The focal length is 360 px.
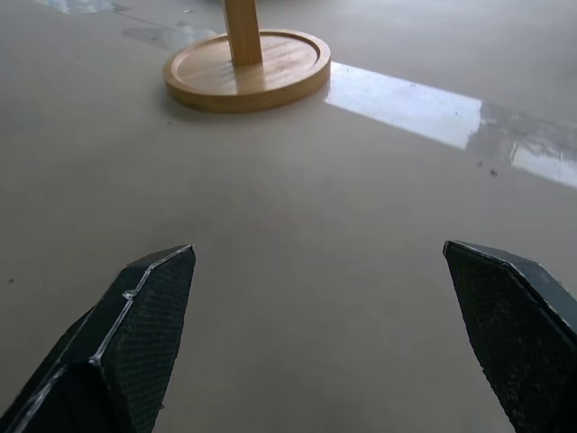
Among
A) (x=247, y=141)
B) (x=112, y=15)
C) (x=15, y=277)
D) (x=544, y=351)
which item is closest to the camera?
(x=544, y=351)

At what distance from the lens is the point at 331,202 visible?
0.549 ft

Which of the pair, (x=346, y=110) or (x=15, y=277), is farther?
(x=346, y=110)

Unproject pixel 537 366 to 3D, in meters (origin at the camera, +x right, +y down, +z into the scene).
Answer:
(0.046, 0.027, 0.064)

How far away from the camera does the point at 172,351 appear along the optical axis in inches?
3.19

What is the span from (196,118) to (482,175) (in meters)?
0.17

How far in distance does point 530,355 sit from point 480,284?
2.0 cm

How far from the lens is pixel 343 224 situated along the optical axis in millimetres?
156

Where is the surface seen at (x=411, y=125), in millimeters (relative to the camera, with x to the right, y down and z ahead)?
(76, -54, 211)

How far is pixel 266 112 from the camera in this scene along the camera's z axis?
234 millimetres

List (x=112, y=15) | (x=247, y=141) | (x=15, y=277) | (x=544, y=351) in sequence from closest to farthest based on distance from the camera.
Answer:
(x=544, y=351) < (x=15, y=277) < (x=247, y=141) < (x=112, y=15)

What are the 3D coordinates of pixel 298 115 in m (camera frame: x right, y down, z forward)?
(0.010, -0.065, 0.229)

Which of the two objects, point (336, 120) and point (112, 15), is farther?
point (112, 15)

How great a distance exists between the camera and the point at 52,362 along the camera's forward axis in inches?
2.20

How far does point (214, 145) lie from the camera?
0.21 m

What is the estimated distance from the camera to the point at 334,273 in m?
0.13

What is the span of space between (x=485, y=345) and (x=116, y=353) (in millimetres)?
78

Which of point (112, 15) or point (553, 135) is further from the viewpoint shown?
point (112, 15)

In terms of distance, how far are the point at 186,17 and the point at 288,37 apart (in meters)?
0.16

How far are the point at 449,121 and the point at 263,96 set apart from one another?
11.6 cm

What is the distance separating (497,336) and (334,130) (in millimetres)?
160

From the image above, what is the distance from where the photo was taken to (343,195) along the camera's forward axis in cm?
17.1

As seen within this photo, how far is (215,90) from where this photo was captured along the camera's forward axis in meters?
0.24
